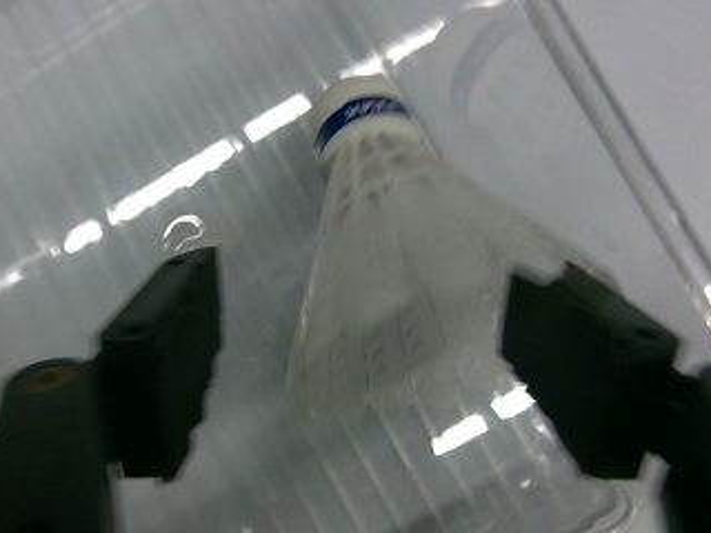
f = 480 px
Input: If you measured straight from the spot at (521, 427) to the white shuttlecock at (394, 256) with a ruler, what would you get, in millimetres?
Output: Roughly 61 mm.
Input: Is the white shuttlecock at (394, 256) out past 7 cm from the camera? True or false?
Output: true
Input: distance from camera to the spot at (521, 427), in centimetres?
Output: The spot at (521, 427) sits about 14.1 cm away.
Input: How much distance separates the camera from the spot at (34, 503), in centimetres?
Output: It's 4.6 cm away.
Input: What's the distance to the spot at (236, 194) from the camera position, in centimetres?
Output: Around 14.1 cm.
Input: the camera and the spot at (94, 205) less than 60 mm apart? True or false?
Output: false
